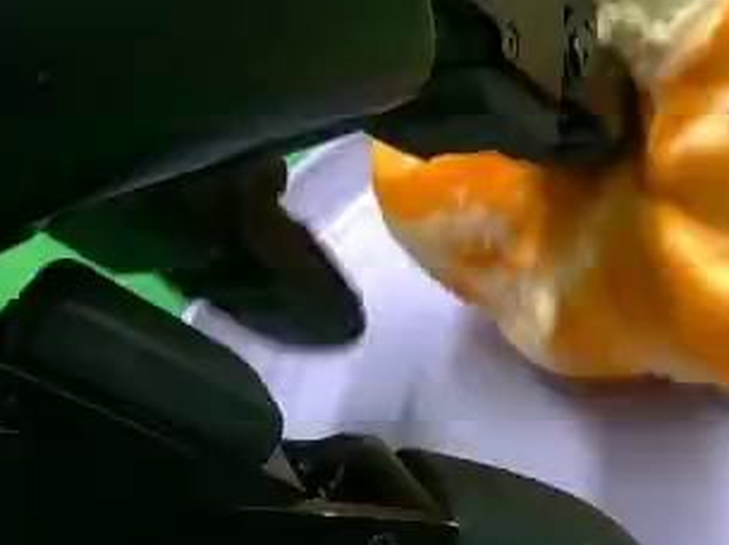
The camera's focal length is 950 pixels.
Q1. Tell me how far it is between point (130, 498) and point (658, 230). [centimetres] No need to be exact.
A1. about 10 cm

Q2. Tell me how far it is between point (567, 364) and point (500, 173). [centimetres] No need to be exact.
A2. about 4 cm

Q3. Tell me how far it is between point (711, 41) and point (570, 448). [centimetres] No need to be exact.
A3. about 9 cm

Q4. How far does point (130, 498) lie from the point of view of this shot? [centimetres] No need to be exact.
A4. about 9 cm

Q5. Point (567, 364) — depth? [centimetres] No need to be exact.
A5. about 19 cm

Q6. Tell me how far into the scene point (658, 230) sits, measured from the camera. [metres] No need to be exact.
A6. about 0.16 m

